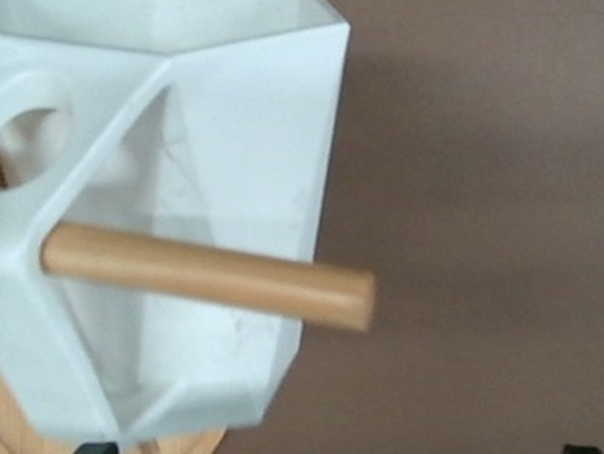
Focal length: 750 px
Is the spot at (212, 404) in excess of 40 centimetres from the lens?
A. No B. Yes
A
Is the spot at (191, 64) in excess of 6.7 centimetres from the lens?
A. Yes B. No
A
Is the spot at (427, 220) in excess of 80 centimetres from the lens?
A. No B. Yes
A
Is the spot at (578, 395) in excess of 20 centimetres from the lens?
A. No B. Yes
B
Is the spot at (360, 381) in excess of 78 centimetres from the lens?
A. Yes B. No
B
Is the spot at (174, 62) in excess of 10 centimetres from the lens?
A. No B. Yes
B
